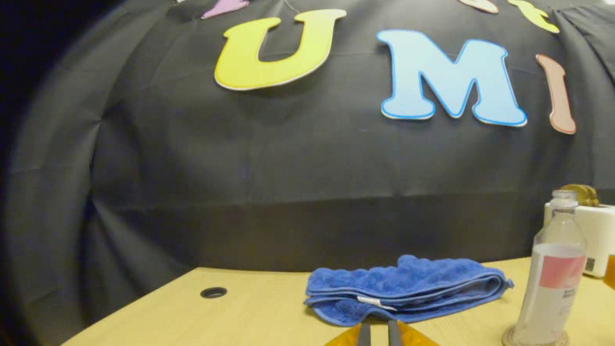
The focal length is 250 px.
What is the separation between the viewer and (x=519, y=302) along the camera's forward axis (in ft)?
0.772

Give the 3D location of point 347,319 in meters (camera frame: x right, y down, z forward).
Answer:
(0.049, 0.245, 0.307)

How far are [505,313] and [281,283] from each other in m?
0.451

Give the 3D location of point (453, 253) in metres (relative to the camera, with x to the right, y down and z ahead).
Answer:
(0.329, 0.202, 0.465)

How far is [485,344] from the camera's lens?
0.168m

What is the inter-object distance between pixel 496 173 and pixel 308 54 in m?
0.559

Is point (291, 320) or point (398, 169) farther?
point (398, 169)

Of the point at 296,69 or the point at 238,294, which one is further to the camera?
the point at 296,69

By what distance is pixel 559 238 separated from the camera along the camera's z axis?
12.7 cm

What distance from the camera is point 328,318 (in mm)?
314

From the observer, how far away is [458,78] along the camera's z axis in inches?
19.62

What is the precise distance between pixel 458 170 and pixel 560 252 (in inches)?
15.01

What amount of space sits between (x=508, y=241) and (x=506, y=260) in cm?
5.9

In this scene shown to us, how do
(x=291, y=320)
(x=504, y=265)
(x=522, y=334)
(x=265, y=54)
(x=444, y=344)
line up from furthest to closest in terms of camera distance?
(x=265, y=54)
(x=504, y=265)
(x=291, y=320)
(x=444, y=344)
(x=522, y=334)

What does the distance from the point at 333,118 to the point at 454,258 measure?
465mm

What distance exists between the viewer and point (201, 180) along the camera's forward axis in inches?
22.96

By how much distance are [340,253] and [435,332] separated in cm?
31.5

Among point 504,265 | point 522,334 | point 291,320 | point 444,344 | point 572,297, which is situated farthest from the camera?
point 504,265

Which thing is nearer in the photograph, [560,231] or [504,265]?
[560,231]

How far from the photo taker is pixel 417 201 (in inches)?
19.34

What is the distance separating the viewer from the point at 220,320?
0.326m

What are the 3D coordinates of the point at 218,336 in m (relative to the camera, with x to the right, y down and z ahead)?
(-0.152, 0.251, 0.275)

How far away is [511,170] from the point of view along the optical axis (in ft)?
1.437
